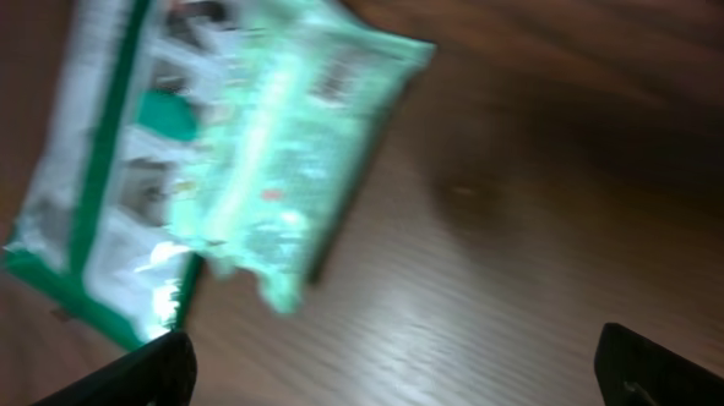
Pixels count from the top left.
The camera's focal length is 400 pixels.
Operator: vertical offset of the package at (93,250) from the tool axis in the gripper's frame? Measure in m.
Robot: Move 0.040m down.
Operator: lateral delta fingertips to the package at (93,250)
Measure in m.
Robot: Estimate: 0.171m to the left.
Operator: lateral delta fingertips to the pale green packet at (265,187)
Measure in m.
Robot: Estimate: 0.054m to the left.
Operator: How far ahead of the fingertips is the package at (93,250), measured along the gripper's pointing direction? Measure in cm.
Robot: About 12.6cm along the axis.
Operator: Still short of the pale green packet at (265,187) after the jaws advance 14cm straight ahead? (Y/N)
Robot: N
